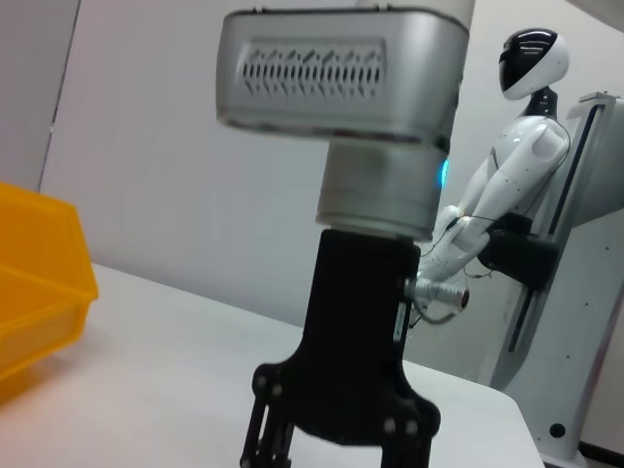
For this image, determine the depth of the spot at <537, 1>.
248.6 cm
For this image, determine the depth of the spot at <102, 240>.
85.5 cm
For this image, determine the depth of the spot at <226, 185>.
83.6 cm
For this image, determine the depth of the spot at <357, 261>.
31.2 cm
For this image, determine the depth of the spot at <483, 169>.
214.0 cm
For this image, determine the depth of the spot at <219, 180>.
83.6 cm
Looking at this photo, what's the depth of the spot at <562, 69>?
196.3 cm
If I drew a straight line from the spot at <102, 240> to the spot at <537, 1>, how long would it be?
211.2 cm
